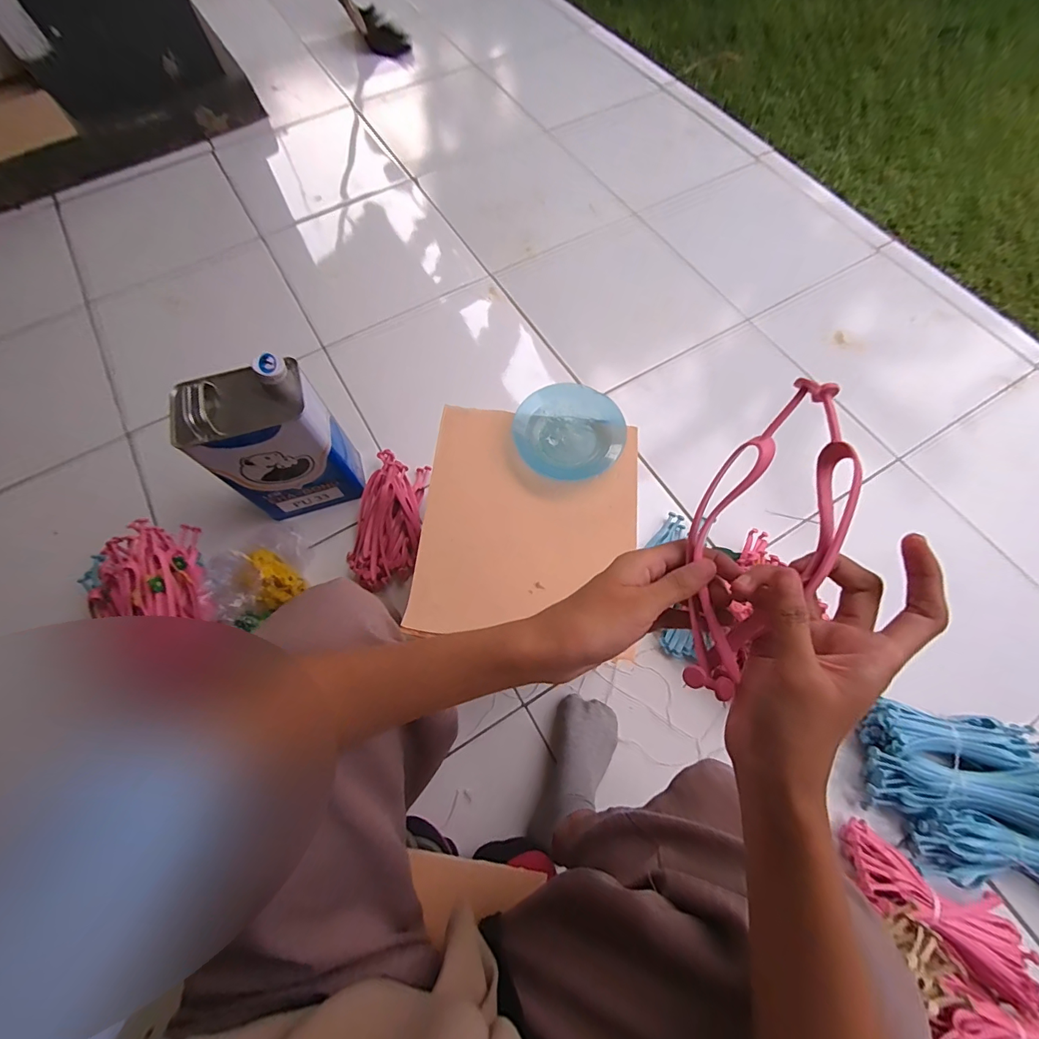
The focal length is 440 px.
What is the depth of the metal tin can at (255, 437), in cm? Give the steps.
Edge pixels: (173, 446), (318, 395)
Physical span: about 23.7 cm
Span in the image = sqrt((318 - 173)^2 + (446 - 395)^2) = 154 px
Distance = focal length * physical span / span in the image = 440 * 23.7 / 154 = 67.7 cm
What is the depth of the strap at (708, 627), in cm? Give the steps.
Edge pixels: (838, 385), (689, 685)
Physical span: about 18.7 cm
Span in the image = sqrt((838 - 689)^2 + (685 - 385)^2) = 335 px
Distance = focal length * physical span / span in the image = 440 * 18.7 / 335 = 24.6 cm
